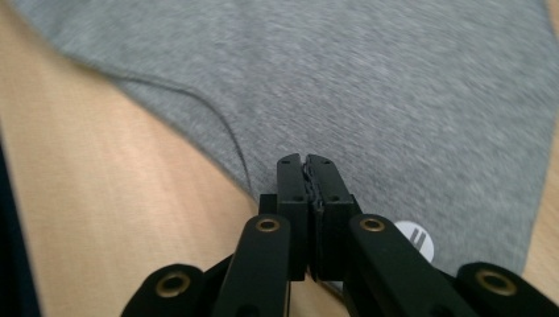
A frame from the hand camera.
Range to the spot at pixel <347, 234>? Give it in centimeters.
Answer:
7.1 centimeters
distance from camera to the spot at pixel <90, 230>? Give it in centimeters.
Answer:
14.7 centimeters
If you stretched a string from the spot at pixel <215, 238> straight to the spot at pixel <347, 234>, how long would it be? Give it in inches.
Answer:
3.7 inches
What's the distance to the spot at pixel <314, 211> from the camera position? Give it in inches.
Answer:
3.2 inches
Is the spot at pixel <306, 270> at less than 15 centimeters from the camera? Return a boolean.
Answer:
true
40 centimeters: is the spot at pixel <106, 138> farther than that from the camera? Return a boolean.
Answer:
false
